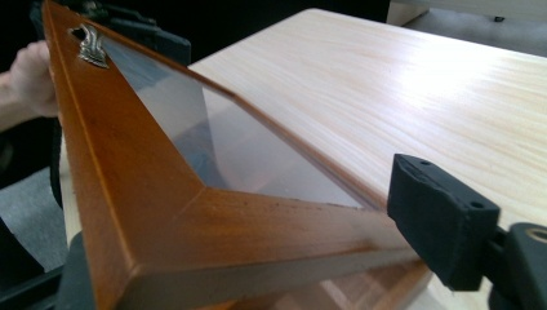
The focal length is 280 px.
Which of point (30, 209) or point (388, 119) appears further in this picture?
point (30, 209)

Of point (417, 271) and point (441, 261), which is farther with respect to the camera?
point (417, 271)

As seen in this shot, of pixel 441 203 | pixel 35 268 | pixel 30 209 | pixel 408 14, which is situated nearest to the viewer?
pixel 441 203

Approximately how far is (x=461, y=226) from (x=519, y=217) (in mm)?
231

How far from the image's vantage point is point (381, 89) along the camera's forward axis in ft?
1.28

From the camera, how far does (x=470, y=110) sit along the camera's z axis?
0.33 m

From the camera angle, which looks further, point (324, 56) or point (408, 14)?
point (408, 14)

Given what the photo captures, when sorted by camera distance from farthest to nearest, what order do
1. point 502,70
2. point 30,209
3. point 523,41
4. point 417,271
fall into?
point 523,41 > point 30,209 > point 502,70 > point 417,271

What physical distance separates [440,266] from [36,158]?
1683 mm

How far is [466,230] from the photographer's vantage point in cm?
6.7

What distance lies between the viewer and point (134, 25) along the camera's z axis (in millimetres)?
288

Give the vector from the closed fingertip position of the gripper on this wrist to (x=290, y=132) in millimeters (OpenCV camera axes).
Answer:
(14, -35, 250)

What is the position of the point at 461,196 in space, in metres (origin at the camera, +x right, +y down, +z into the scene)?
(0.047, 0.011, 0.070)

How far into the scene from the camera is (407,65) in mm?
420

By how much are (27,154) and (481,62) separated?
1671mm

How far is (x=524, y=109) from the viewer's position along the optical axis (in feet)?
1.02

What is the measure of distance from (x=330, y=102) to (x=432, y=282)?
0.825 ft

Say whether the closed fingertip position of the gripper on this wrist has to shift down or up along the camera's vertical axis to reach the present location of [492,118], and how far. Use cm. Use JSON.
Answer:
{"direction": "up", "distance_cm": 4.7}

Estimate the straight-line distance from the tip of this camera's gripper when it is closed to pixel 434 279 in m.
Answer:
0.17

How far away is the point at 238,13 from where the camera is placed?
1.15 meters

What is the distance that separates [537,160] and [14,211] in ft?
6.37

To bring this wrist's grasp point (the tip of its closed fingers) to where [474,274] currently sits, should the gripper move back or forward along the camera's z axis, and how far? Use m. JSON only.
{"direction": "back", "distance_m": 0.042}

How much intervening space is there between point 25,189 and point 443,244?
200.4 cm

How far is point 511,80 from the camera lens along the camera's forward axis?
350mm

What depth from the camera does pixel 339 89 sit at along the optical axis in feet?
1.35

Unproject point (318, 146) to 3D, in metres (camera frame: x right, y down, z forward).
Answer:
(0.054, -0.010, 0.337)

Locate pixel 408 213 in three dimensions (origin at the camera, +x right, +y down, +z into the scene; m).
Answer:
(0.043, 0.019, 0.089)
